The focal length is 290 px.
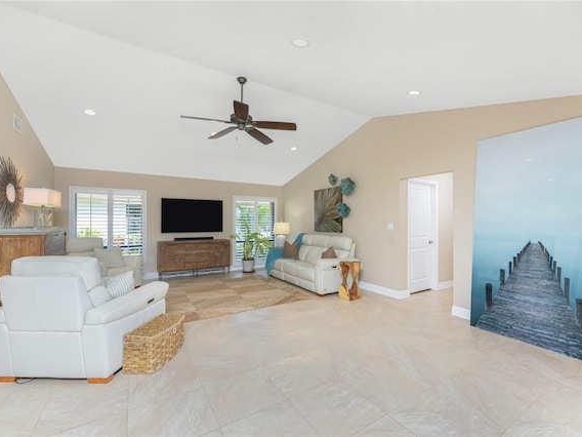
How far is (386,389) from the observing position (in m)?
2.23

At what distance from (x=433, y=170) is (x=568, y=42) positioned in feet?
7.52

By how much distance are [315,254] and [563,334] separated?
390 cm

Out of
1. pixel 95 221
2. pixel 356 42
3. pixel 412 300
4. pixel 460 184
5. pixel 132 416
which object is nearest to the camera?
pixel 132 416

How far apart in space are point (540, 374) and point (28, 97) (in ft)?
21.5

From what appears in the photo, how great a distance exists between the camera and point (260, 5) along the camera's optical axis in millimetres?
2083

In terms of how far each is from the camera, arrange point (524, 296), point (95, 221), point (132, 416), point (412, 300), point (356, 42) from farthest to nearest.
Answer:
point (95, 221) > point (412, 300) > point (524, 296) > point (356, 42) > point (132, 416)

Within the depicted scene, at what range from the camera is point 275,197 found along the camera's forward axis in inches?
322

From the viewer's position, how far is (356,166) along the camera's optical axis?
5585 mm

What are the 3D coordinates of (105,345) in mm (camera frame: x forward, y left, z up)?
(2348, 1480, -1011)

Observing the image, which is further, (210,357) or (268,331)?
(268,331)

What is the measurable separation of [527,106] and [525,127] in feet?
0.81

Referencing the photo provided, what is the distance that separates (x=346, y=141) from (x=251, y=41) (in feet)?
11.5

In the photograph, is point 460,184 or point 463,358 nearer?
point 463,358

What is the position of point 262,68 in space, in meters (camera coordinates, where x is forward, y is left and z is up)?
(3.21, 0.31, 1.67)

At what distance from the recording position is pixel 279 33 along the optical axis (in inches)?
95.7

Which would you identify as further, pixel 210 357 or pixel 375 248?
pixel 375 248

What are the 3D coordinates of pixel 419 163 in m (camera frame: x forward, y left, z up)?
(4.39, -2.00, 0.85)

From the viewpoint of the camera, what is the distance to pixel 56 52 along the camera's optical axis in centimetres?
322

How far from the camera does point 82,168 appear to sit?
19.4ft

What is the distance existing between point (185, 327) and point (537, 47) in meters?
4.32

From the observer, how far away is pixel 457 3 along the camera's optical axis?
1761 mm

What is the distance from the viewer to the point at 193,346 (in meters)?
3.05
